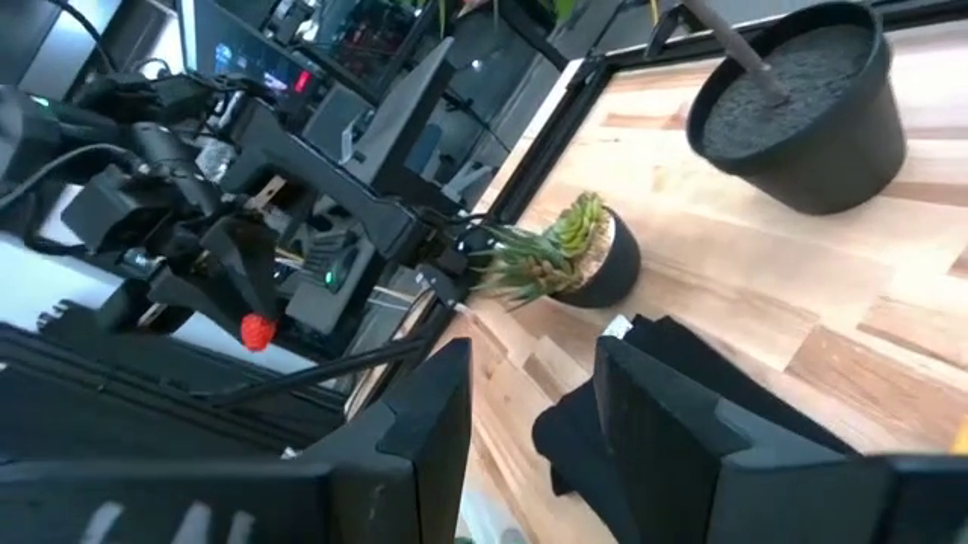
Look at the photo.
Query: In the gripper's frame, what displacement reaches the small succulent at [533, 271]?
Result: right 2.4 cm, then down 9.9 cm, then forward 31.9 cm
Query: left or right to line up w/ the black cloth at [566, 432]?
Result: right
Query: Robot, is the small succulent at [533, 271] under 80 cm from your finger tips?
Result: yes
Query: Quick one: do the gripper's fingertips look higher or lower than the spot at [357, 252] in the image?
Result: lower
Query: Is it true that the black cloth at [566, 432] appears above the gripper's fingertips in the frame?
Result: no
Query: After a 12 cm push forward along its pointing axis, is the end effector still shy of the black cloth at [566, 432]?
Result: yes
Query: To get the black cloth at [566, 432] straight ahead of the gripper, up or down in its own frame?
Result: down
